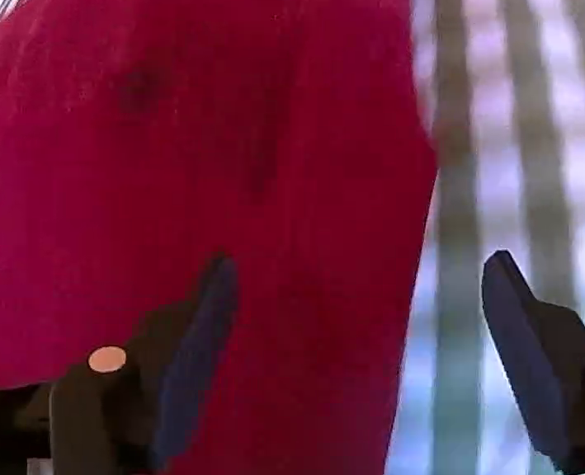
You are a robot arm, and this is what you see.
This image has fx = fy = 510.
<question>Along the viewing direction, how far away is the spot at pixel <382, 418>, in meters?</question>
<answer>0.153 m, roughly.</answer>
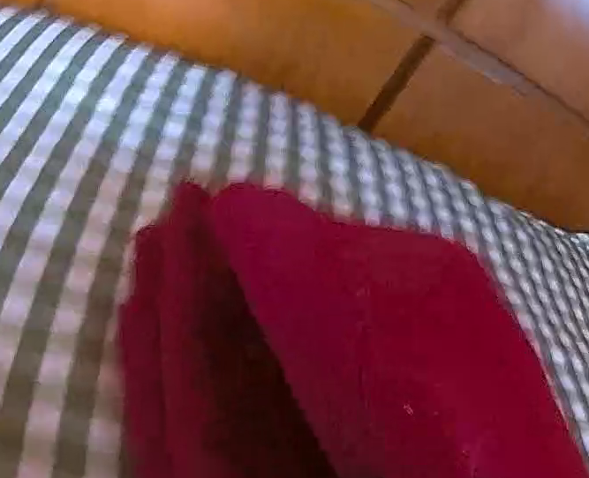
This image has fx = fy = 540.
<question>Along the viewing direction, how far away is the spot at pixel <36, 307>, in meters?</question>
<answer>0.257 m, roughly.</answer>
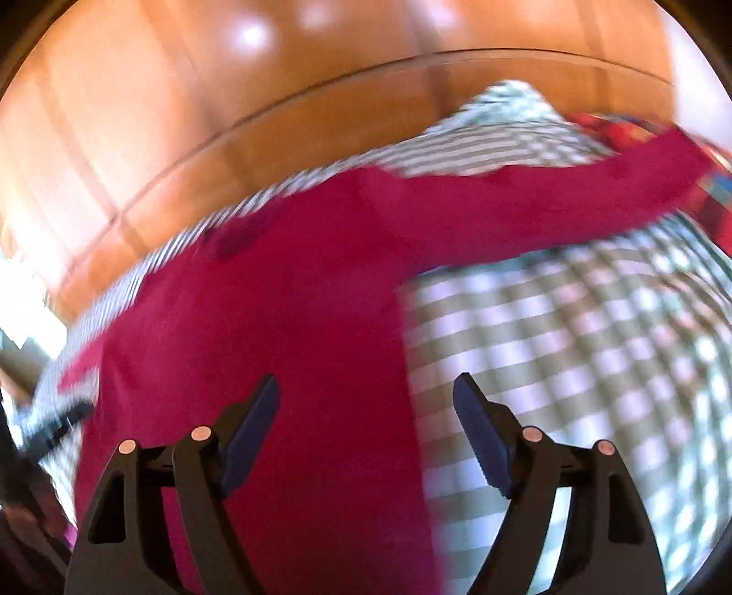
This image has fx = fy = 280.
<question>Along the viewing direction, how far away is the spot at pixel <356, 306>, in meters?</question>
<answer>0.199 m, roughly.</answer>
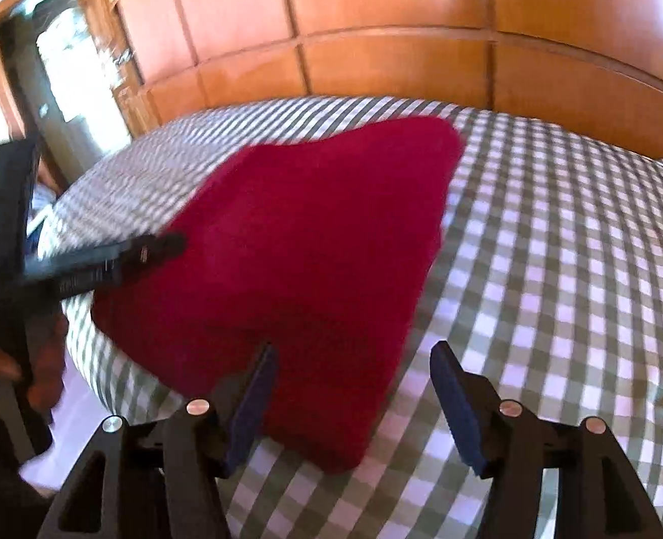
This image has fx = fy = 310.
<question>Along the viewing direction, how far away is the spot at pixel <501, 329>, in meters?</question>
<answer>0.180 m, roughly.</answer>
